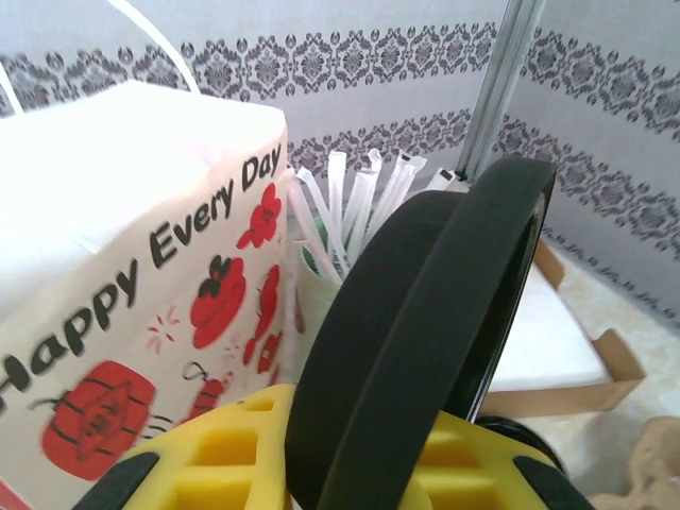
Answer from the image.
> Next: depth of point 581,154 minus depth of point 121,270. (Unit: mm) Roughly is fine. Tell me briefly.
I'd say 455 millimetres.
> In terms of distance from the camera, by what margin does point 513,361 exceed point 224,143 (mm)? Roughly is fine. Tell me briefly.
Around 203 millimetres, I think.
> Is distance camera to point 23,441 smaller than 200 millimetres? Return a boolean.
true
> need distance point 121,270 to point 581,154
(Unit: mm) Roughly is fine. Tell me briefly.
About 660 millimetres, straight-line.
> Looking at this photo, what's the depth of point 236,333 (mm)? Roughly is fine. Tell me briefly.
Maybe 270 millimetres.
